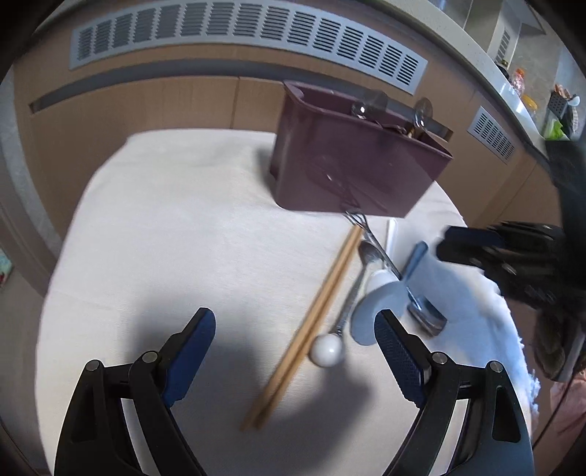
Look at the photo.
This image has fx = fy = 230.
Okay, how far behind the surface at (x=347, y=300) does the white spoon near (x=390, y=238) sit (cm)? 6.1 cm.
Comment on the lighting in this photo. Bright, with soft shadows on the table
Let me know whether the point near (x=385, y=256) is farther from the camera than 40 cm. Nope.
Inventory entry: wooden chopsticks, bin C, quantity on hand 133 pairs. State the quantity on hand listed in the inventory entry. 133 pairs
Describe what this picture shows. A gripper's view of a pale tabletop with a dark purple container, a pair of wooden chopsticks and several loose utensils lying together.
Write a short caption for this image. Utensils and purple caddy on a pale table
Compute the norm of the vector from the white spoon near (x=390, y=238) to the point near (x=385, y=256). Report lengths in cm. 3.3 cm.
